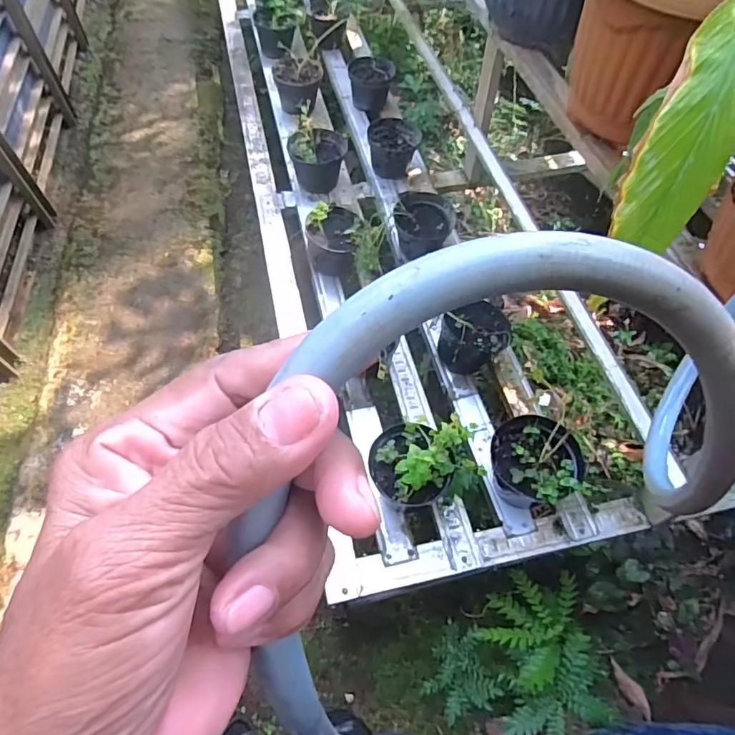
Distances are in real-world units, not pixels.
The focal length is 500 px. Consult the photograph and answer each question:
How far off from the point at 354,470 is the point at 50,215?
214.6 cm

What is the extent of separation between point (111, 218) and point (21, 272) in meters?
0.347

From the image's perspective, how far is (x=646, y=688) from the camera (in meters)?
1.207

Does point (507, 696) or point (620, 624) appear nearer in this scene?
point (507, 696)

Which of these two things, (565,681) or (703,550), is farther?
(703,550)

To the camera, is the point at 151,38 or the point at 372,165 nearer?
the point at 372,165

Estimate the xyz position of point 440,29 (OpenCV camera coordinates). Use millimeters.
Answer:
(317, -1477, 2198)

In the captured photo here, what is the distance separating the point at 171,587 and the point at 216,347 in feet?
5.160

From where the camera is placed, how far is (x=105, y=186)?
1.901 metres

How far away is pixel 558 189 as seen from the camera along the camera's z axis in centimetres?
195.2

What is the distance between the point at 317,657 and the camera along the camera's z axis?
1.207 metres

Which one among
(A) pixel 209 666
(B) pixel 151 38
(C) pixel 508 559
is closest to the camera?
(A) pixel 209 666

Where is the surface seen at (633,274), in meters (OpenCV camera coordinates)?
(0.075, -0.026, 0.142)

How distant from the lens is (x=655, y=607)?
4.179ft

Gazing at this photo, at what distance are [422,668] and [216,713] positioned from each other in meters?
1.257

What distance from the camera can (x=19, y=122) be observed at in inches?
69.08

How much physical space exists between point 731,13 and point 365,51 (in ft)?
5.740

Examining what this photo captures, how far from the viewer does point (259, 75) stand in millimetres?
2018

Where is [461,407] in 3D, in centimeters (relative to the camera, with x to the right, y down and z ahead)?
(22.6, 9.7, 120.8)

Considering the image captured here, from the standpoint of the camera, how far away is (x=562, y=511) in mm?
1067

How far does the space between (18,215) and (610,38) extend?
178.6cm

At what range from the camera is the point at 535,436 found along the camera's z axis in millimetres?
1061

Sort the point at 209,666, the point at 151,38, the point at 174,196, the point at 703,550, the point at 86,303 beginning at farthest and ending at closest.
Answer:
the point at 151,38
the point at 174,196
the point at 86,303
the point at 703,550
the point at 209,666
